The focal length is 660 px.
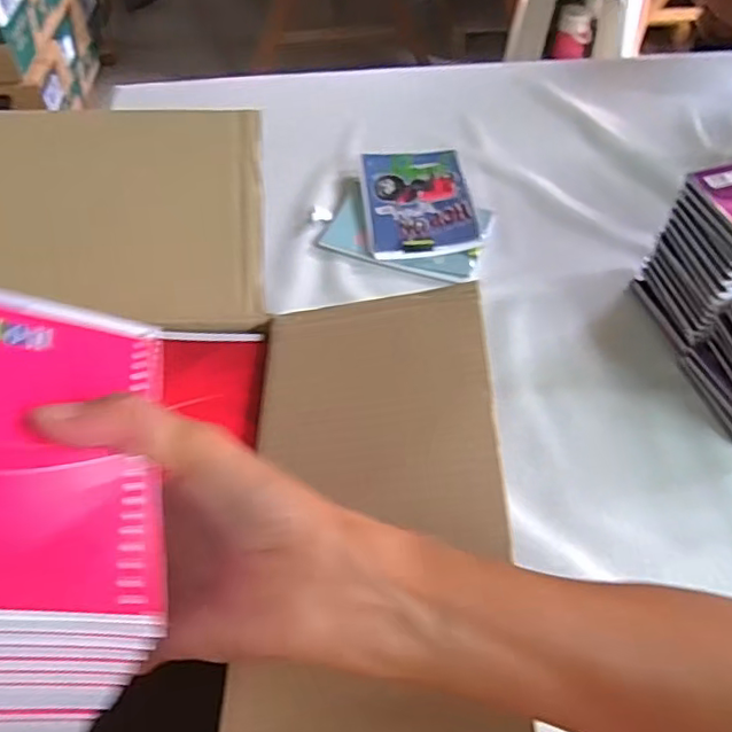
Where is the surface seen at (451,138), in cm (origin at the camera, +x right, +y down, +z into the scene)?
(14.6, -39.3, 116.1)

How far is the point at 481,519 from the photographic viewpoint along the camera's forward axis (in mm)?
334

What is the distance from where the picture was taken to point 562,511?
70.1 centimetres

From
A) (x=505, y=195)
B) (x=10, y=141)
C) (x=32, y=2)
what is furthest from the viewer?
(x=32, y=2)

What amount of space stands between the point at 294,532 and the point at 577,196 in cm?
94.5

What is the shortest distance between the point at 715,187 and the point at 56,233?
26.91 inches

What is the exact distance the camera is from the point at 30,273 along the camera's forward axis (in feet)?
1.533

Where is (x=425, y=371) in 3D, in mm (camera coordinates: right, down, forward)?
(35, 3, 398)

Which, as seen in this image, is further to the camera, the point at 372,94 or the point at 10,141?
the point at 372,94

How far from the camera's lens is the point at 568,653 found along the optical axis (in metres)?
0.230

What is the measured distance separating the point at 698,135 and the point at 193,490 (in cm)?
120.0

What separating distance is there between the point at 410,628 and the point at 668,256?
735mm

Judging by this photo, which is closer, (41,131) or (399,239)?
(41,131)

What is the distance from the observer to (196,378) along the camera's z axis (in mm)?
411

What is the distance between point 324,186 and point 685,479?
0.664 meters

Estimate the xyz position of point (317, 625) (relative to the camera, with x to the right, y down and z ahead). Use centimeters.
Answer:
(-1.7, 8.7, 21.9)

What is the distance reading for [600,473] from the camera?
728 mm

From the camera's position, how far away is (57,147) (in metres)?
0.476

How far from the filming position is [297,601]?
0.721ft

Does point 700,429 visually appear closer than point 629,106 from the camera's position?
Yes

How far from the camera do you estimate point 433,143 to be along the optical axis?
1.149m

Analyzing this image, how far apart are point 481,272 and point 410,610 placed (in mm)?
745

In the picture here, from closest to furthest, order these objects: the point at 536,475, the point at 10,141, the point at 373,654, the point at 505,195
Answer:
the point at 373,654 → the point at 10,141 → the point at 536,475 → the point at 505,195
